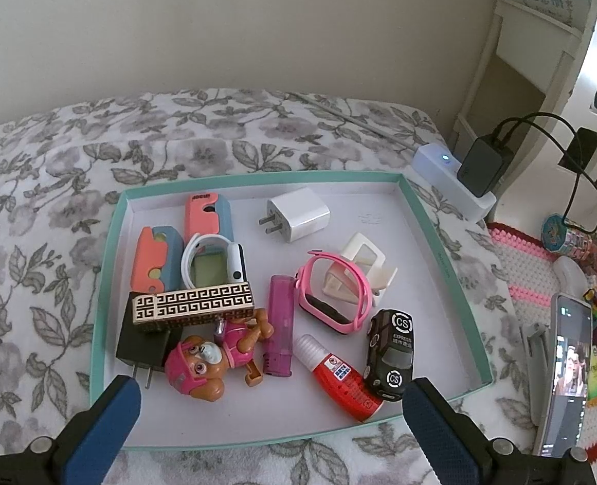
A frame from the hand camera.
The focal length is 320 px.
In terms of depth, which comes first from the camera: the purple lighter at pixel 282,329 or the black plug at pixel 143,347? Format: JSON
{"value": "black plug"}
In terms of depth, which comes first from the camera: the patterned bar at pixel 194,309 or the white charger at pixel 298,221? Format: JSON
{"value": "patterned bar"}
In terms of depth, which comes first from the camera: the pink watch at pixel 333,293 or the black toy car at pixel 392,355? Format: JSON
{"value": "black toy car"}
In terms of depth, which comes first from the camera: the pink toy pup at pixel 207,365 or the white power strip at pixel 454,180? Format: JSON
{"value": "pink toy pup"}
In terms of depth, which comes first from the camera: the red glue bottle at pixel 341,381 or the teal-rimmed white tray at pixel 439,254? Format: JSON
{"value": "red glue bottle"}
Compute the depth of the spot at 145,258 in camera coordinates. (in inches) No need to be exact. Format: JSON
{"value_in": 9}
